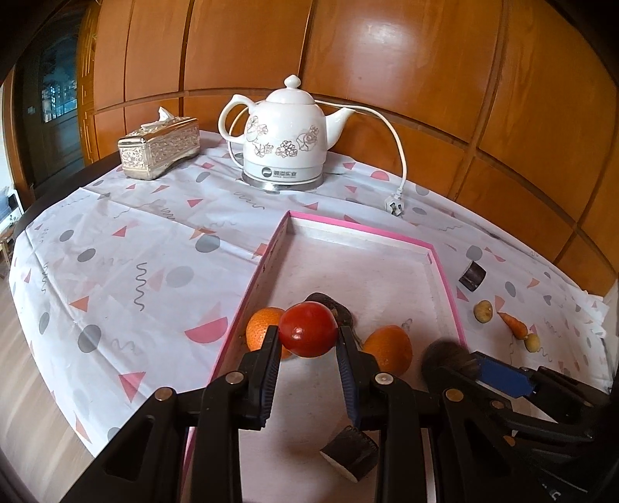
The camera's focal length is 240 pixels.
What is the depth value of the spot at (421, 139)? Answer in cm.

38.5 cm.

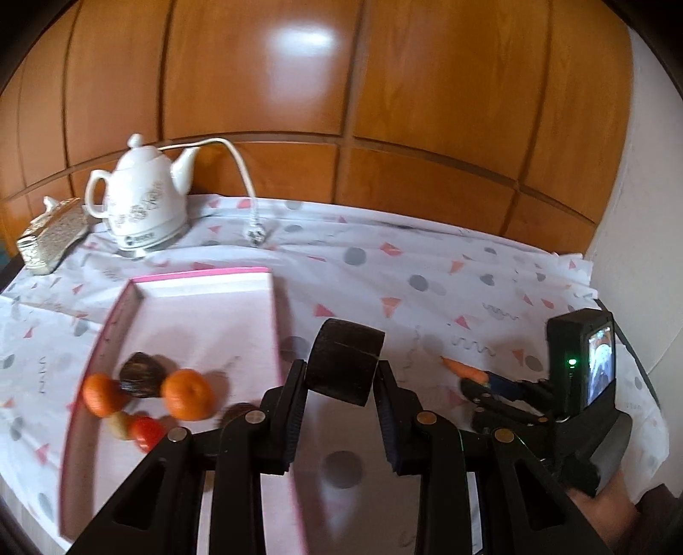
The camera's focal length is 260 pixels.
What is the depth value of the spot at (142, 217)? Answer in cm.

30.3 cm.

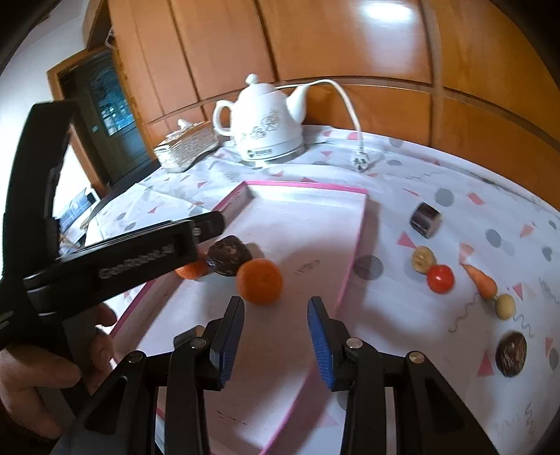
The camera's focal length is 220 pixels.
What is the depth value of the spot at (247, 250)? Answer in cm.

22.5 cm.

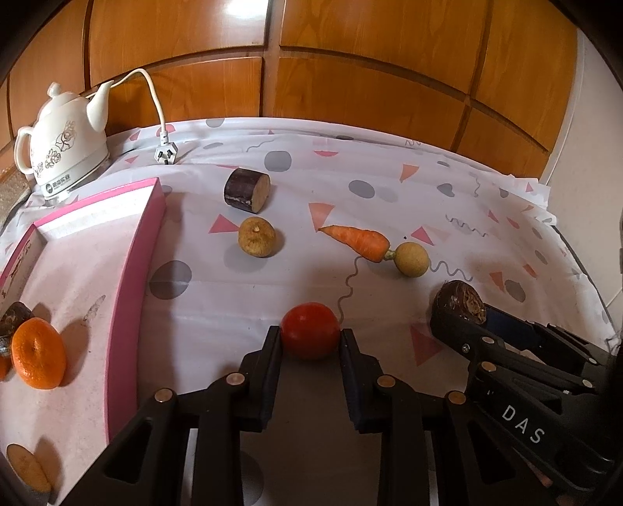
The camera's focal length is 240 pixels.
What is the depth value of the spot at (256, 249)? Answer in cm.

14.9 cm.

